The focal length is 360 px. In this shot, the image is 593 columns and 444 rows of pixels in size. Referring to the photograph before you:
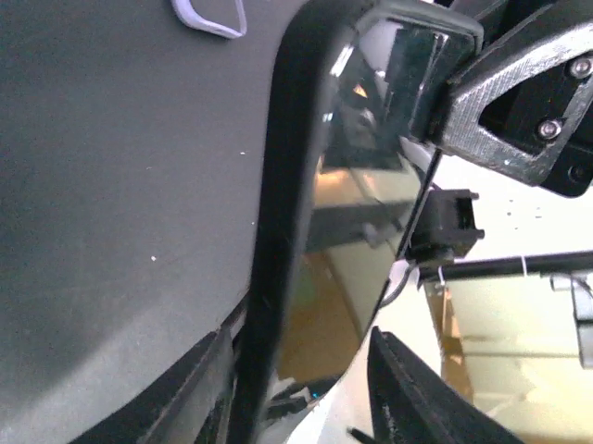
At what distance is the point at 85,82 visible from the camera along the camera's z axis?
19.6 cm

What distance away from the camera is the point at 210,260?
26.0 centimetres

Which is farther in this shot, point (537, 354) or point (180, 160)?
point (537, 354)

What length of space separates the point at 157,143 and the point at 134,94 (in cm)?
3.2

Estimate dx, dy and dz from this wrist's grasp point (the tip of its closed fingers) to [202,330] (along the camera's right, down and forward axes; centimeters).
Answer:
(-6.4, 3.8, 14.8)

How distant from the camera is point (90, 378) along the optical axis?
0.577 ft

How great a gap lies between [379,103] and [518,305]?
3611mm

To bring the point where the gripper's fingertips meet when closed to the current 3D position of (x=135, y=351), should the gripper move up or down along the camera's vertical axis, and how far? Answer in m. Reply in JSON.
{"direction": "down", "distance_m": 0.037}

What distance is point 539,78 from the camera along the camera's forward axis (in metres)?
0.127

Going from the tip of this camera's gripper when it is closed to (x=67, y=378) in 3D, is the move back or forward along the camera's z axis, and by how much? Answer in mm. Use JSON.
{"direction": "forward", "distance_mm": 71}

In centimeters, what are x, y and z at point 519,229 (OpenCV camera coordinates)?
(24.8, 0.5, 40.3)

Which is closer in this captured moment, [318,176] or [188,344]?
[318,176]

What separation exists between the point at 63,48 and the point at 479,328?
3.748 meters

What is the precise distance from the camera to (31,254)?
0.162 meters

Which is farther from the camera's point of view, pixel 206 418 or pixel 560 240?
pixel 560 240

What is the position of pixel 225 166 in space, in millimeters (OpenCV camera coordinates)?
(-57, -46, 289)

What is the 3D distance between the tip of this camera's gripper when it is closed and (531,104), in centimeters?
12.0

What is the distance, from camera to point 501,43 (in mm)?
105

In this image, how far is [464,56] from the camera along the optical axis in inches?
4.02

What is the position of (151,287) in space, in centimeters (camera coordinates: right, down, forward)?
(-8.6, 3.7, 21.4)

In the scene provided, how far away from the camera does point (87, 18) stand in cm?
20.2

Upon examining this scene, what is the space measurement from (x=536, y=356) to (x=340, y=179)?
3.935m

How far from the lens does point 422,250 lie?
17.03 inches

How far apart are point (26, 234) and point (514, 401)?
4.271 meters

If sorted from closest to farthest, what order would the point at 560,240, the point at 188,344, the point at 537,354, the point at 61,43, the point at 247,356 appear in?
the point at 247,356 < the point at 61,43 < the point at 188,344 < the point at 560,240 < the point at 537,354

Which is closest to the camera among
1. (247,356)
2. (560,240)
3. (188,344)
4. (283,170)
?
(283,170)

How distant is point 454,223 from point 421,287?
444 millimetres
